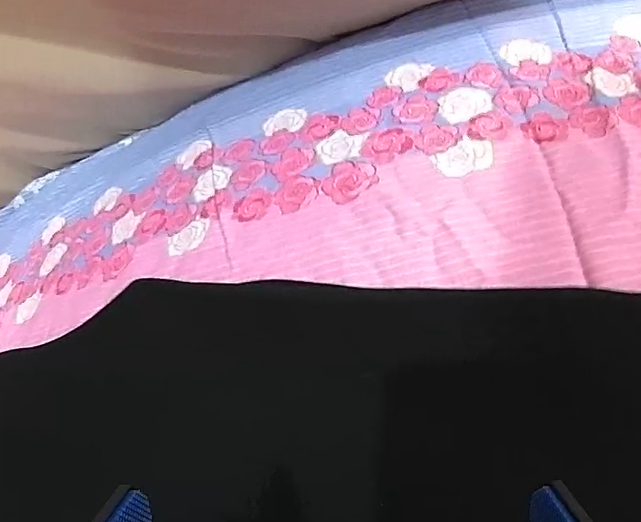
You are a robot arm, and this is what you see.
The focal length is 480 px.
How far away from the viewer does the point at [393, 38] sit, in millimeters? 396mm.
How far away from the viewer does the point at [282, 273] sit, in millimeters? 278mm.
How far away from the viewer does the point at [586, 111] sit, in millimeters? 264mm.
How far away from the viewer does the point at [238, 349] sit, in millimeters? 240mm.
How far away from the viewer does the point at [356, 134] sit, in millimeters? 334mm.
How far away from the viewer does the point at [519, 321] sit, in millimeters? 188mm.
